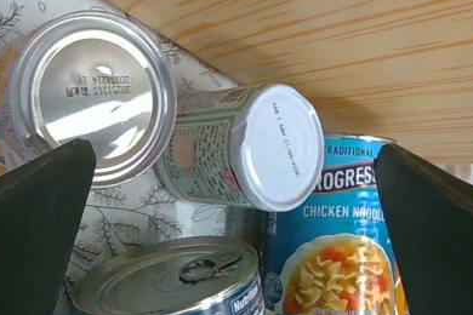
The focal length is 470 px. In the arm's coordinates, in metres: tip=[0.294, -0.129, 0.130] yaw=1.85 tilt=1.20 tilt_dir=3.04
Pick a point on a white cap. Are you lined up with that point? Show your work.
White cap: pixel (277, 148)
Spot straight below the gripper: (151, 156)
Gap right in the picture: about 0.078 m
Gap up in the picture: about 0.006 m
Picture right, in the arm's axes = (cos(yaw), sin(yaw)) = (cos(1.85), sin(1.85)) = (-0.276, 0.961)
Picture up, in the arm's axes = (-sin(yaw), cos(yaw)) = (-0.961, -0.276)
Move = gap right * picture right + gap up * picture up = 0.078 * (-0.276, 0.961) + 0.006 * (-0.961, -0.276) = (-0.027, 0.073) m
Target = tip + move = (0.294, -0.129) + (-0.027, 0.073) = (0.267, -0.056) m
Length of the move = sqrt((-0.027)^2 + 0.073^2) = 0.078 m
Lined up (within 0.02 m)? 0.078 >= 0.02, so no
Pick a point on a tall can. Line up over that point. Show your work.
Tall can: pixel (328, 256)
Spot straight below the gripper: (151, 156)
Gap right in the picture: about 0.122 m
Gap up in the picture: about -0.053 m
Picture right, in the arm's axes = (cos(yaw), sin(yaw)) = (cos(1.85), sin(1.85)) = (-0.276, 0.961)
Picture up, in the arm's axes = (-sin(yaw), cos(yaw)) = (-0.961, -0.276)
Move = gap right * picture right + gap up * picture up = 0.122 * (-0.276, 0.961) + (-0.053) * (-0.961, -0.276) = (0.017, 0.132) m
Target = tip + move = (0.294, -0.129) + (0.017, 0.132) = (0.311, 0.003) m
Length of the move = sqrt(0.017^2 + 0.132^2) = 0.133 m
Lined up before moving (within 0.02 m)? 0.133 >= 0.02, so no
